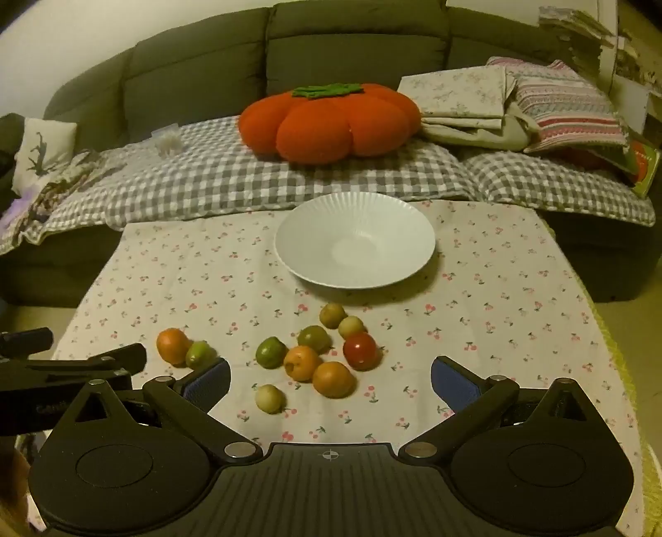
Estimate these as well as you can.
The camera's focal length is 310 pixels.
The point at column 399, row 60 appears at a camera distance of 742mm.
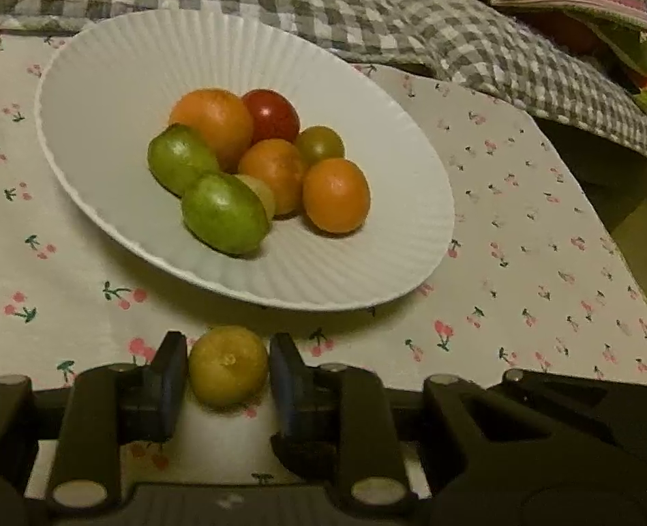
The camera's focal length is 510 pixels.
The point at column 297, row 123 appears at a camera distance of 266mm.
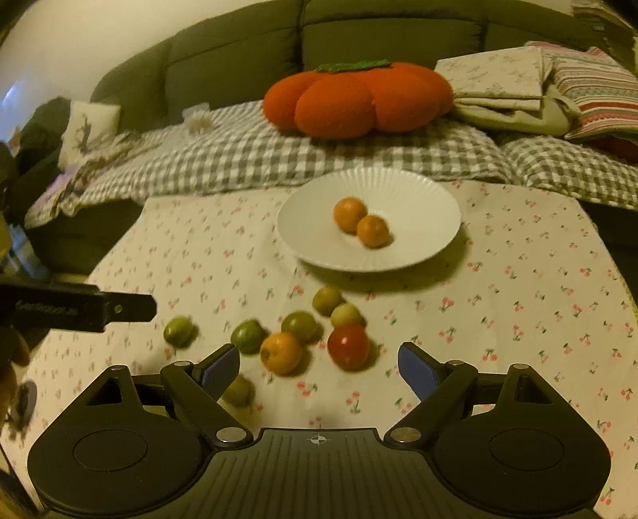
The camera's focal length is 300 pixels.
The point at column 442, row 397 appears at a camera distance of 71mm.
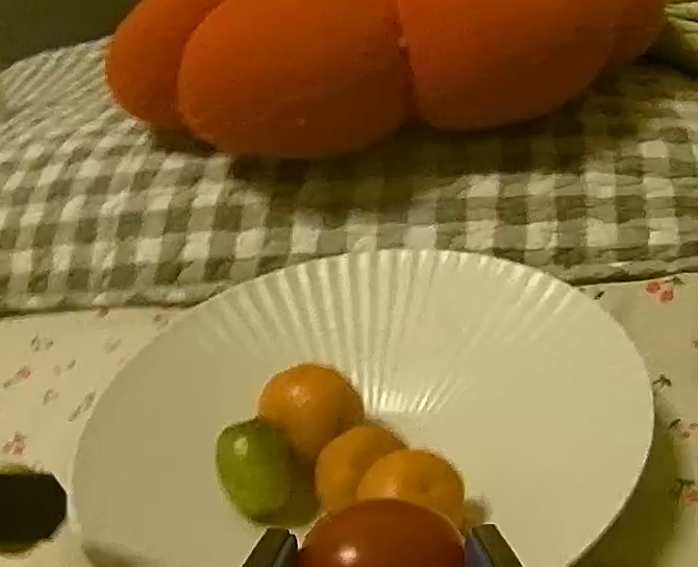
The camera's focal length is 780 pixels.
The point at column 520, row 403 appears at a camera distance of 292mm.
